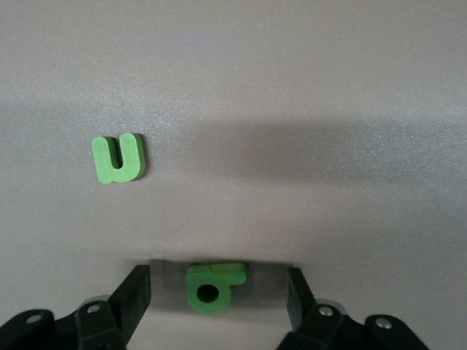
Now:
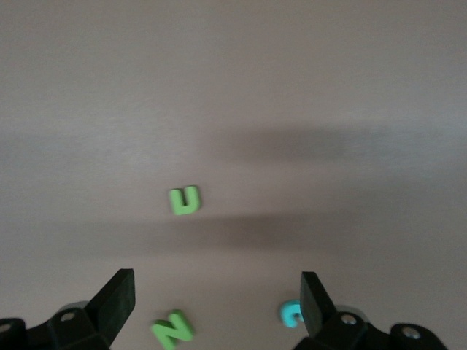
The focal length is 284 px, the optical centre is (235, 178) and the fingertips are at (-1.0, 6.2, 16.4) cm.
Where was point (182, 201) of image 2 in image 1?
[114, 159]
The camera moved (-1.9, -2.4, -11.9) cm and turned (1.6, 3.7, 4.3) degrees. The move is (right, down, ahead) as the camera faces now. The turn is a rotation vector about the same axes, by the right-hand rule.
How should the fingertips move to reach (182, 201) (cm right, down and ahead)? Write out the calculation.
Match in image 1: (114, 159)
Lens distortion: small
Corrected for the turn = (114, 159) rotated by (-1.6, -3.7, -4.3) degrees = (91, 177)
Parallax in x = 91 − 182 = -91 px
Pixels from centre = 91 − 235 = -144 px
Depth = (focal length × move right − pixels from centre × move ahead) ÷ parallax = (284 × (-1.9) − (-144) × (-11.9)) ÷ (-91) = (-539.6 − 1713.6) ÷ (-91) = -2253.2 ÷ (-91) = 24.8 cm
Right of the camera = (x − centre x) × depth ÷ focal length = (182 − 235) × 24.8 ÷ 284 = -4.6 cm
Down from the camera = (y − centre y) × depth ÷ focal length = (201 − 178) × 24.8 ÷ 284 = 2.0 cm
From the fingertips = (right, down, depth) − fingertips = (-4.6, 2.0, 24.8) − (-1.0, 6.2, 16.4) = (-3.6, -4.2, 8.4) cm
If I closed now, would that point be between the fingertips? no
